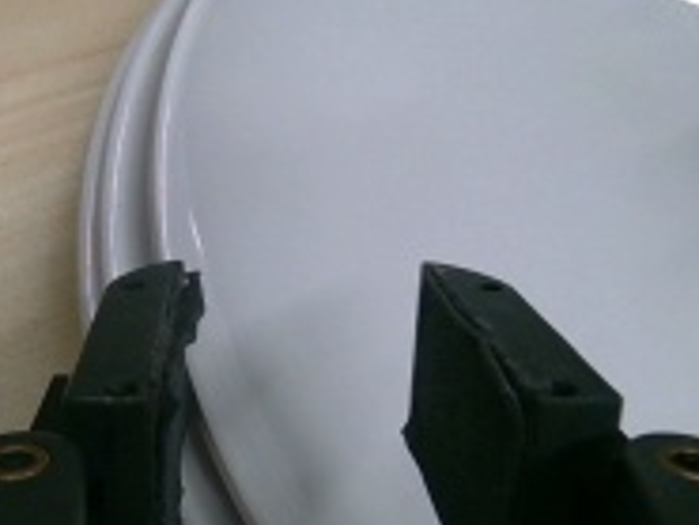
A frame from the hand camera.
Is the gap between the camera and pixel (632,13) smaller than 11 cm?
(a) No
(b) Yes
=> a
Straight-line distance, pixel (440,477) to pixel (96,194)?
(a) 12.1 cm
(b) 25.1 cm
(c) 5.9 cm
=> c
Give me the depth of pixel (610,270).
(a) 19.9 cm
(b) 40.5 cm
=> a
Estimate depth: pixel (285,39).
(a) 11.0 cm
(b) 16.2 cm
=> b
